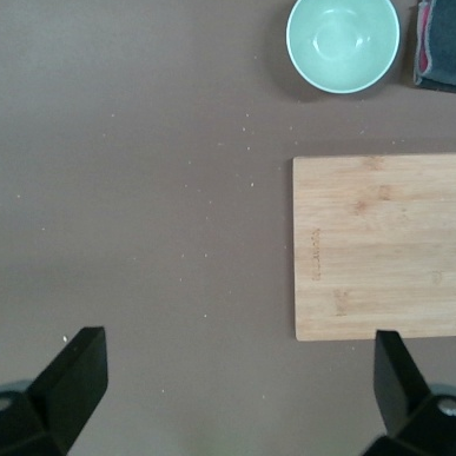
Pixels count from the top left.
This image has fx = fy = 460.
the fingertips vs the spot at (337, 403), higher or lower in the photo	Higher
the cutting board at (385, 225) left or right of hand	Right
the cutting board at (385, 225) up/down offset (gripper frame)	Down 4.7cm
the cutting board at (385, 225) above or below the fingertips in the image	Above
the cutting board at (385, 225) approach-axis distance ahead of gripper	38.7cm
